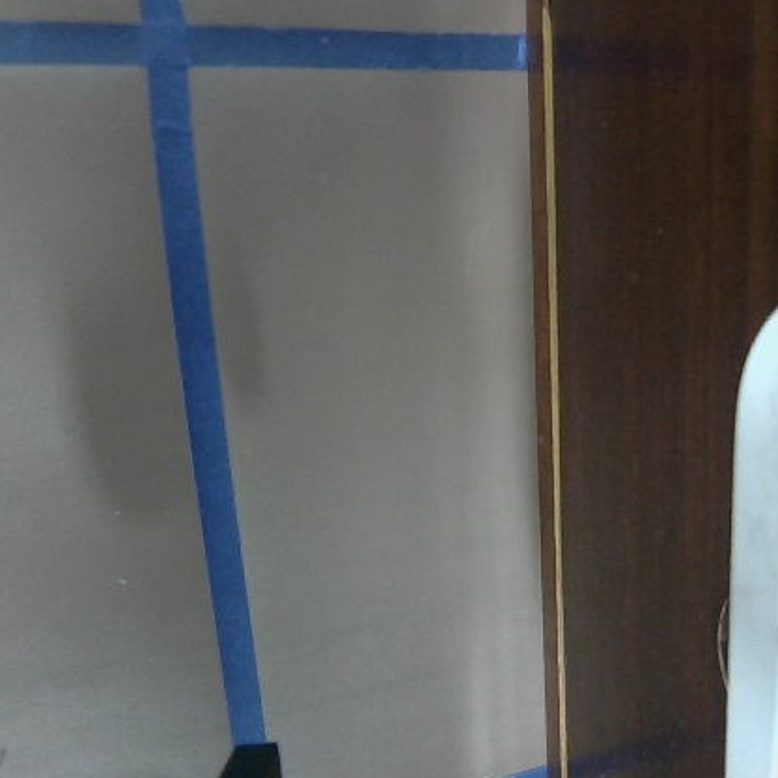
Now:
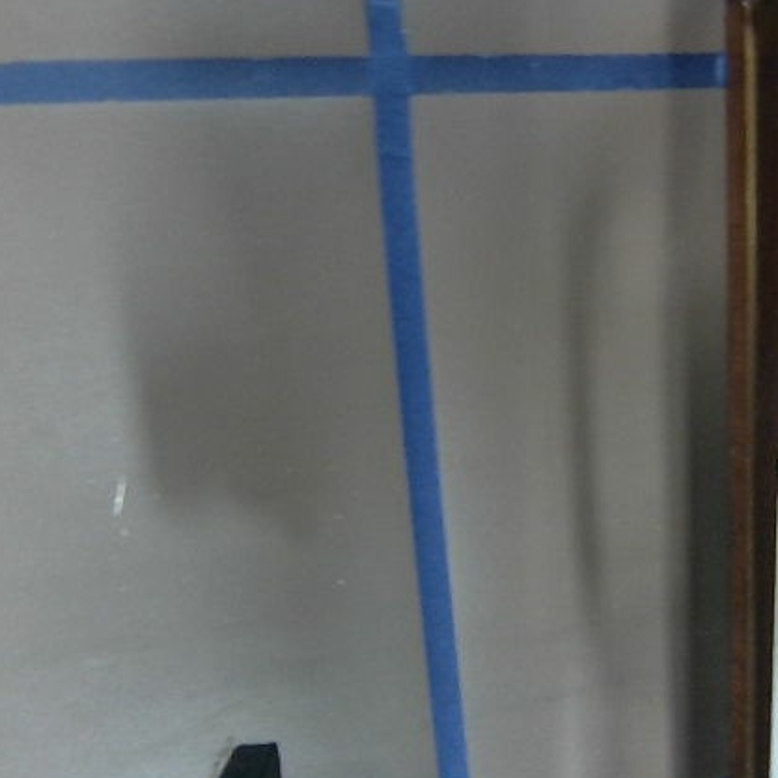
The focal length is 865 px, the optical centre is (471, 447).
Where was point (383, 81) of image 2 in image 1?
[157, 50]
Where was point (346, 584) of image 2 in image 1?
[128, 584]
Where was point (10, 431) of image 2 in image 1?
out of view
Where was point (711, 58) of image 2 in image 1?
[512, 41]
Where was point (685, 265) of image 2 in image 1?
[488, 254]
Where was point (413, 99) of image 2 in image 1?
[190, 71]
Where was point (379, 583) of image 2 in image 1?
[166, 581]
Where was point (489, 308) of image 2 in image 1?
[281, 294]
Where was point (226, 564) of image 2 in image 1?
out of view
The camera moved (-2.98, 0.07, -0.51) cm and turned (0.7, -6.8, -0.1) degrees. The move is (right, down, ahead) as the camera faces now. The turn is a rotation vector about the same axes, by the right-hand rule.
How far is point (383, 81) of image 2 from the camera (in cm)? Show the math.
Match in image 1: (157, 50)
Lens distortion: small
Corrected for the turn = (157, 50) rotated by (-0.7, 6.8, 0.1) degrees = (271, 76)
Shift in x = 271 - 383 = -112 px
Pixels from centre = 271 - 471 = -200 px
Depth = (focal length * move right - pixels from centre * move ahead) / shift = (865 * (-2.98) - (-200) * (-0.51)) / (-112) = (-2577.7 - 102) / (-112) = -2679.7 / (-112) = 23.9 cm
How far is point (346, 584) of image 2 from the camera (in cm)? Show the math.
Match in image 1: (128, 584)
Lens distortion: small
Corrected for the turn = (128, 584) rotated by (-0.7, 6.8, 0.1) degrees = (241, 589)
Shift in x = 241 - 346 = -105 px
Pixels from centre = 241 - 471 = -230 px
Depth = (focal length * move right - pixels from centre * move ahead) / shift = (865 * (-2.98) - (-230) * (-0.51)) / (-105) = (-2577.7 - 117.3) / (-105) = -2695 / (-105) = 25.7 cm
